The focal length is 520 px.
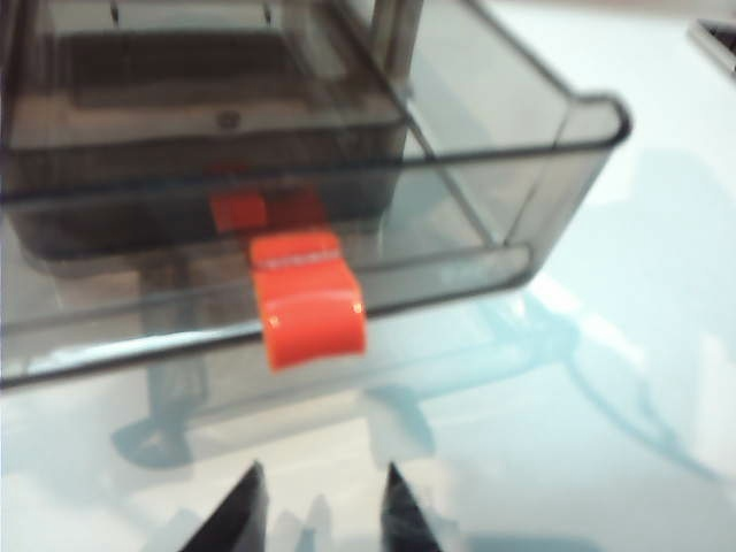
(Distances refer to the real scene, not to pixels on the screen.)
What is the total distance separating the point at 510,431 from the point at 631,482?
3.8 cm

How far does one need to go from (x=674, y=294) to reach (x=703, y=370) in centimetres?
4.0

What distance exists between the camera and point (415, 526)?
8.0 centimetres

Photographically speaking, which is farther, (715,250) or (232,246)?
(715,250)

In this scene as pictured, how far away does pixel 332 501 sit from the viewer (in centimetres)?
14.2

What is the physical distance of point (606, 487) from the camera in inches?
6.18

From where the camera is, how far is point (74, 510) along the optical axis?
0.430 ft

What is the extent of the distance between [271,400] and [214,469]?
2.6 cm

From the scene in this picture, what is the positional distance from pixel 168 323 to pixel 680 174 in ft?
0.993

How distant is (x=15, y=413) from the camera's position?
14.6 centimetres

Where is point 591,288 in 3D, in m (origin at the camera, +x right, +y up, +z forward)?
(0.090, -0.004, 0.220)

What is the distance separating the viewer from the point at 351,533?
0.137 metres

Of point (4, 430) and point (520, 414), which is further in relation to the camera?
point (520, 414)

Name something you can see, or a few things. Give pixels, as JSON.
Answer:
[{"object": "drawer", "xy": [483, 196]}]

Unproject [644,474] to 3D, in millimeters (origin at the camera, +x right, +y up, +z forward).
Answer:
(82, -61, 162)

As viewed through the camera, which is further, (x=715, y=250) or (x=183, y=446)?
(x=715, y=250)

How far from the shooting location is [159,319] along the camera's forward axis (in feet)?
0.296

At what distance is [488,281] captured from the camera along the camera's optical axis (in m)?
0.117
